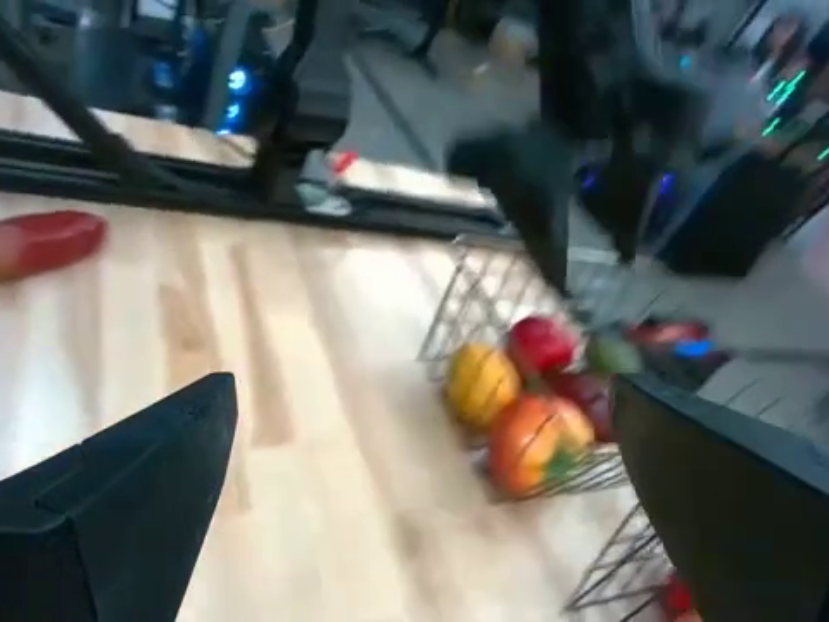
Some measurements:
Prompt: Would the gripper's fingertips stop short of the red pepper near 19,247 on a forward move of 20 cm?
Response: Yep.

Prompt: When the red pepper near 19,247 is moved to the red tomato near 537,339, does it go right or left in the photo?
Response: Right.

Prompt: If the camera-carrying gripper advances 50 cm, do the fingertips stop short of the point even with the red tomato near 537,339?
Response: Nope.

